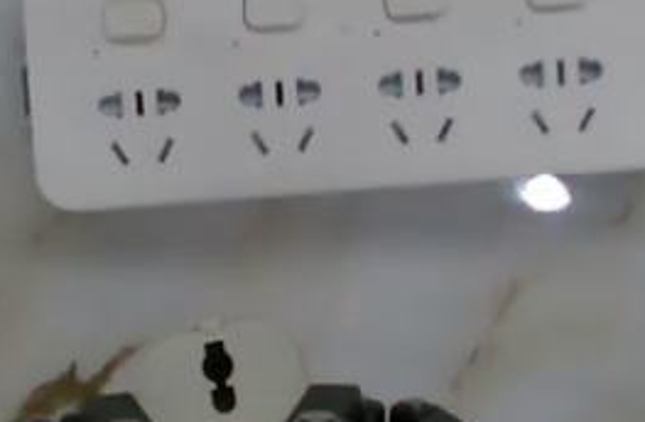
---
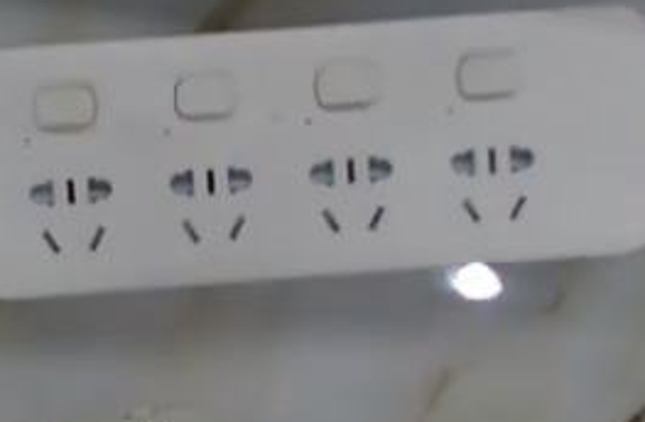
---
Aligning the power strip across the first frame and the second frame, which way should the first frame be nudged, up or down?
Down

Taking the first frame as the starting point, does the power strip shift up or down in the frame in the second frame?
Down

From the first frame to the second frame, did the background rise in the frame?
No

